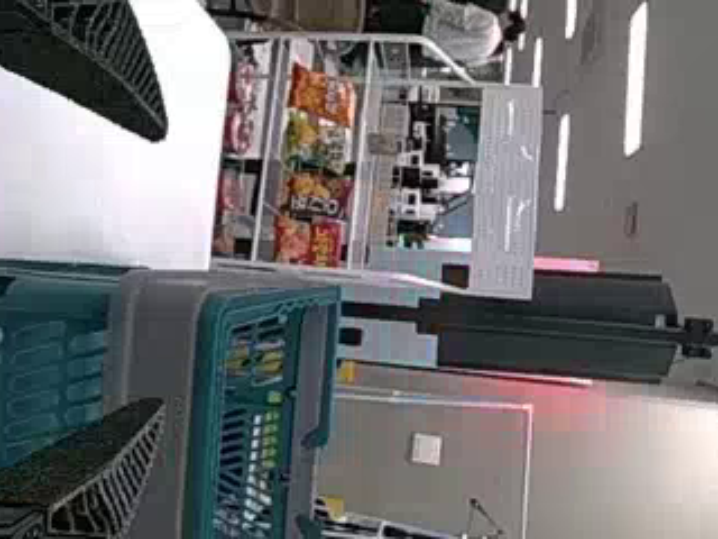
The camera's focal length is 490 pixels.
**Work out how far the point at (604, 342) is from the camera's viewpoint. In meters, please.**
1.45 m.

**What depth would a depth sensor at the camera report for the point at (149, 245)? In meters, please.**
0.57 m.

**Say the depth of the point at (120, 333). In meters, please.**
0.25 m.

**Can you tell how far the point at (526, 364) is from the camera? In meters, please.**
1.54 m.

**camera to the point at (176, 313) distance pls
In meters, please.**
0.24 m.

